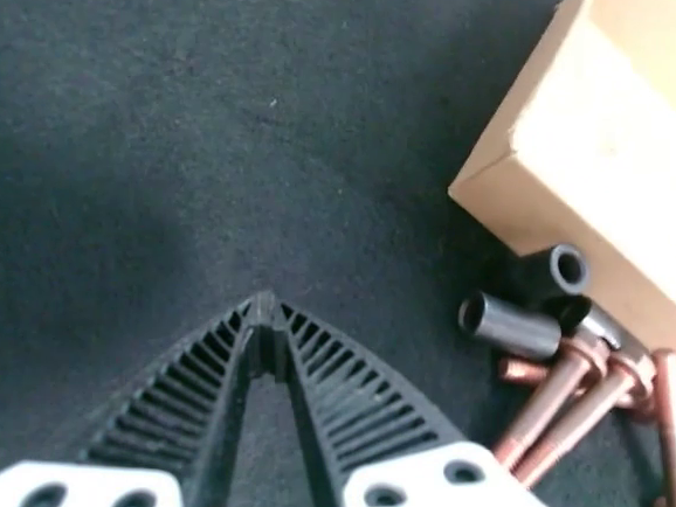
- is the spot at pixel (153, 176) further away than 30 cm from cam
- no
